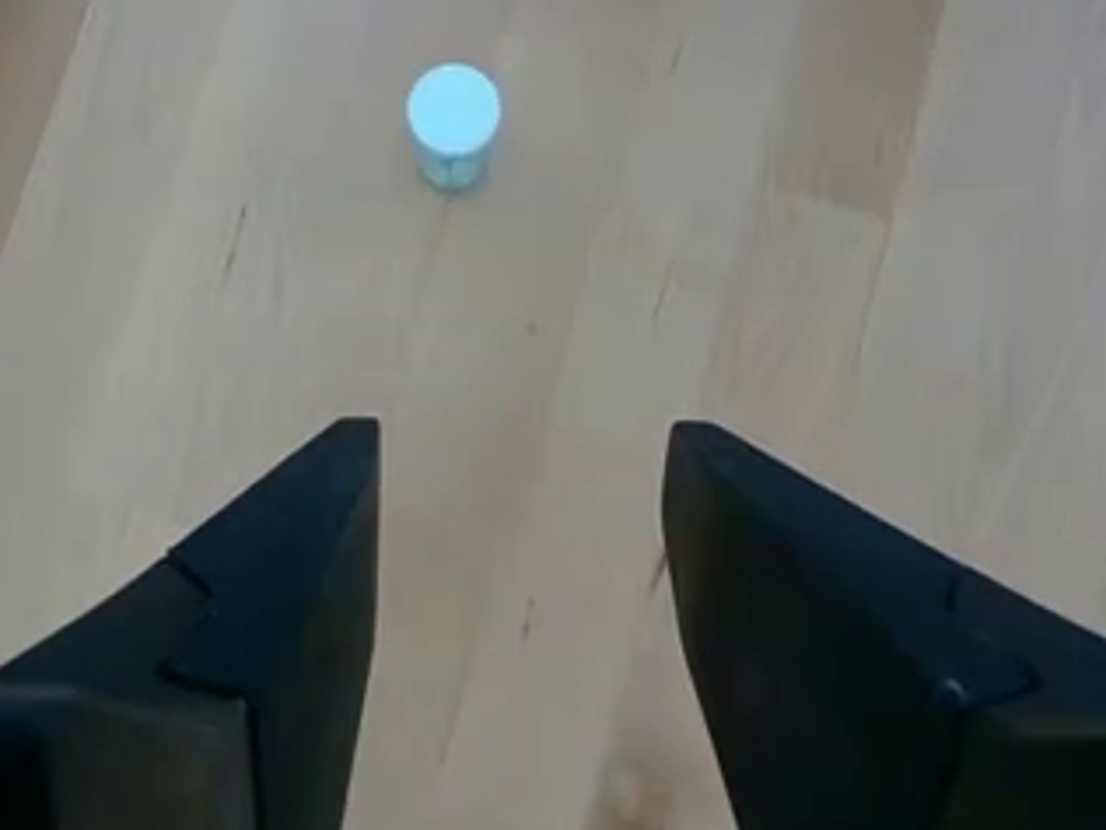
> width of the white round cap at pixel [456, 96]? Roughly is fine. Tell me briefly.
Maybe 3 cm.
